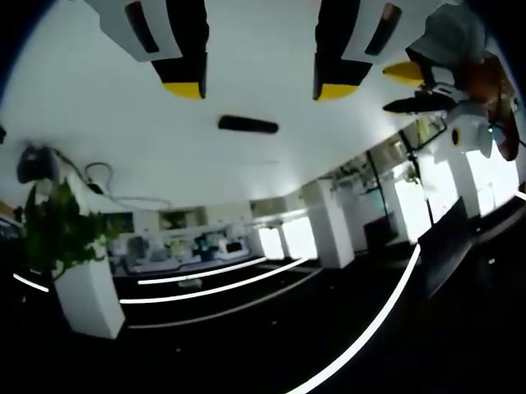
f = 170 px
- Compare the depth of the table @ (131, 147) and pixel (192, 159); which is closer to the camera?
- the table @ (131, 147)
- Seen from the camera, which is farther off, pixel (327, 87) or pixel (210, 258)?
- pixel (210, 258)
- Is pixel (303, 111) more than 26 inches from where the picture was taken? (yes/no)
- no
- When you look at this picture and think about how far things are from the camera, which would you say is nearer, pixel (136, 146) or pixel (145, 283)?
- pixel (136, 146)
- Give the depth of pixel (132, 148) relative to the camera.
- 13.1 inches
